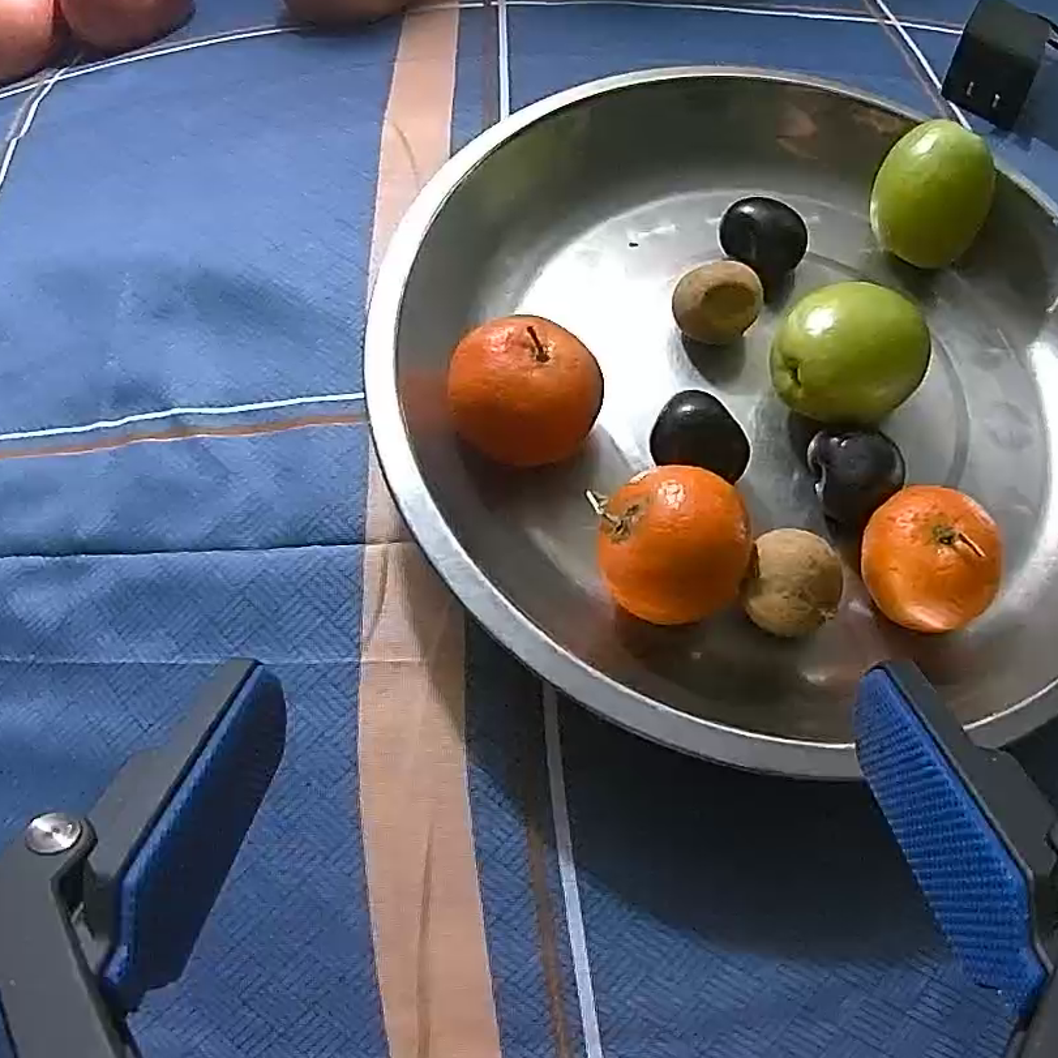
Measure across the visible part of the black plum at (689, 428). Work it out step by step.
Real size ≈ 2.5 cm
Endpoints: (655, 420), (750, 444)
Size in pixels = √((750 - 655)² + (444 - 420)²) = 98 px
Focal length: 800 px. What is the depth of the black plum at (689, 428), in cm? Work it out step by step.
Distance = focal length × real size / size in pixels = 800 × 2.5 / 98 = 20.4 cm
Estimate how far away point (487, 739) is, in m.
0.179
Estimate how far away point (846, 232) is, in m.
0.263
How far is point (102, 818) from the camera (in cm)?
6.9
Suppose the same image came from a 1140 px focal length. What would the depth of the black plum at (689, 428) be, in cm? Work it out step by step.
Distance = focal length × real size / size in pixels = 1140 × 2.5 / 98 = 29.1 cm
